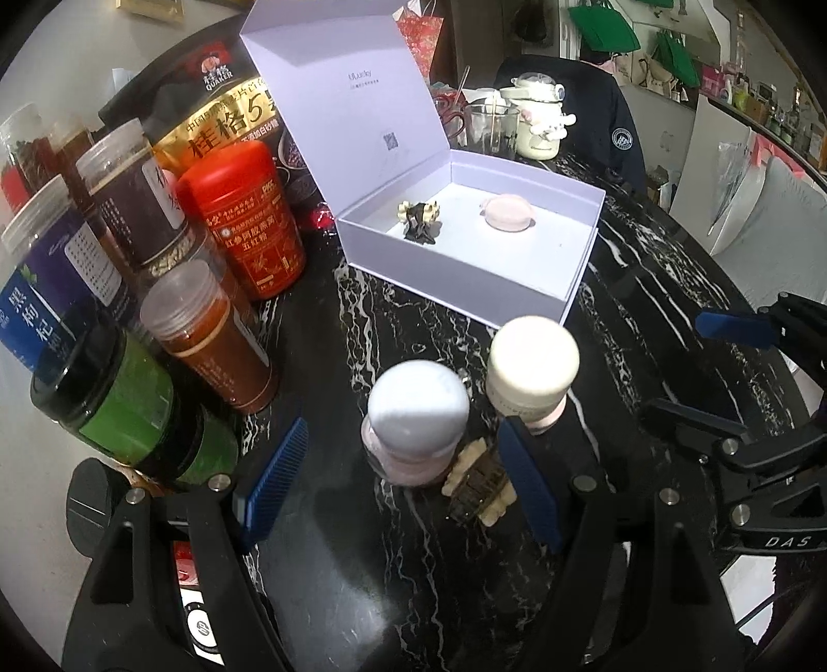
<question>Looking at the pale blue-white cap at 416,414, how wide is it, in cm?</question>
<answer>4.8cm</answer>
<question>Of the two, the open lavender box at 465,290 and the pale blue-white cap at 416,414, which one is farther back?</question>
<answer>the open lavender box</answer>
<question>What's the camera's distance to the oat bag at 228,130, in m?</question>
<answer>0.250m</answer>
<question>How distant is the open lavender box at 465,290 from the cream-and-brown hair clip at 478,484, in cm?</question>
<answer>15.4cm</answer>
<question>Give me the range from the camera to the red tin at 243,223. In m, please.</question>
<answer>0.246m</answer>
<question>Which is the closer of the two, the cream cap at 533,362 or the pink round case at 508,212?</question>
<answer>the cream cap</answer>
